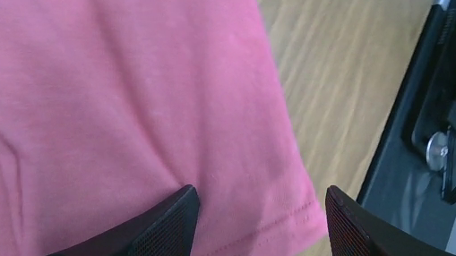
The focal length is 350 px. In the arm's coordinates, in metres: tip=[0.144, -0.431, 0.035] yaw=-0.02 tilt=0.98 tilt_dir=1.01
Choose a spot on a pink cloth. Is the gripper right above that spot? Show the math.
Pink cloth: pixel (133, 89)
Where the gripper would land: (238, 187)
Error right in the image: about -0.046 m
Error up in the image: about 0.043 m
Image right, in the arm's axes = (cos(yaw), sin(yaw)) = (cos(-0.02), sin(-0.02)) = (1.000, -0.020)
Image up, in the arm's axes = (-sin(yaw), cos(yaw)) = (0.020, 1.000)
Move = error right * image right + error up * image up = -0.046 * (1.000, -0.020) + 0.043 * (0.020, 1.000) = (-0.045, 0.044) m
Target = tip + move = (0.144, -0.431) + (-0.045, 0.044) = (0.099, -0.387) m
Length of the move = sqrt((-0.045)^2 + 0.044^2) = 0.063 m
Lined up (within 0.02 m)? 0.063 >= 0.02, so no
